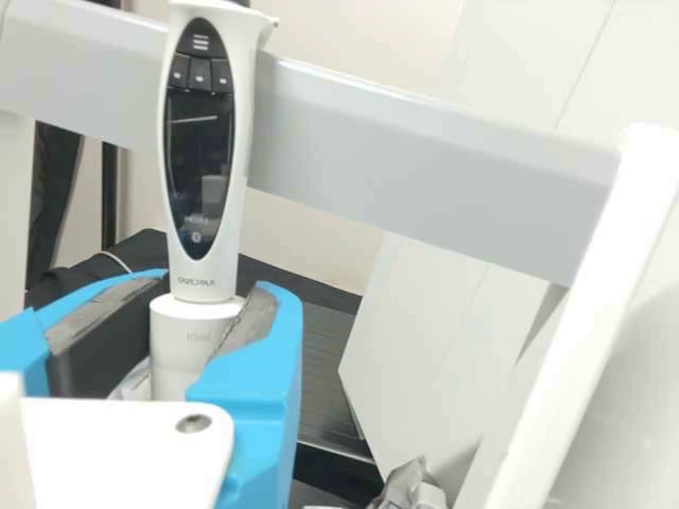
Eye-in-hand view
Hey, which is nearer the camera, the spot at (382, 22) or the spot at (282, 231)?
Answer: The spot at (382, 22)
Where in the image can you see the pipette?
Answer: (219, 266)
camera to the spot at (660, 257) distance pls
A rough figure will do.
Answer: Approx. 222 mm
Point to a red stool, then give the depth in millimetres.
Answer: Not found
